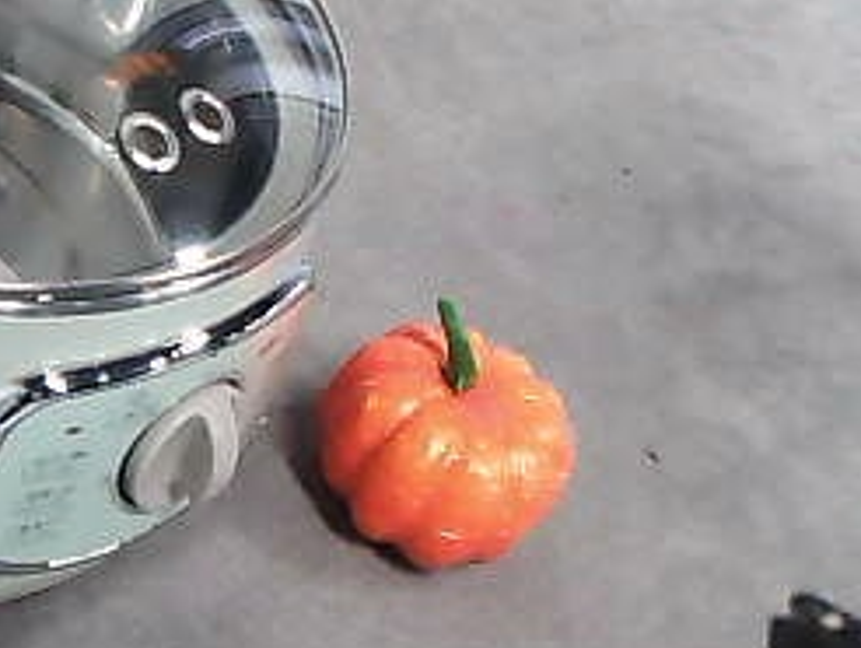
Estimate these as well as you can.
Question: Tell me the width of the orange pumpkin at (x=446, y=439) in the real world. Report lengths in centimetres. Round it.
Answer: 8 centimetres

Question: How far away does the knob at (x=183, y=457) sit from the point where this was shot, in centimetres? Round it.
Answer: 39 centimetres

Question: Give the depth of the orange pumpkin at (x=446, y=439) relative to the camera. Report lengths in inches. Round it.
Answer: 19 inches

